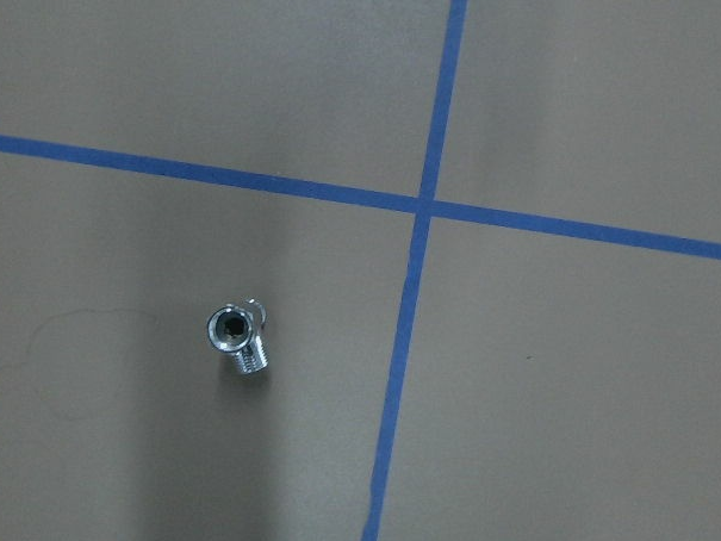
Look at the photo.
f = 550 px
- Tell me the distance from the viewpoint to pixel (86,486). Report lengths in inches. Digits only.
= 13.7
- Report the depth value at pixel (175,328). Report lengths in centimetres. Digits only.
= 34.3
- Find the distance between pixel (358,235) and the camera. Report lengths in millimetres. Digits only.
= 343
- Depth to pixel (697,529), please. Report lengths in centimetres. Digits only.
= 35.9
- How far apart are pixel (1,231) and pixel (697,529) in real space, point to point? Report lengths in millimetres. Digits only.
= 483
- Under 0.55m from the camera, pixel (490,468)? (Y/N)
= Y
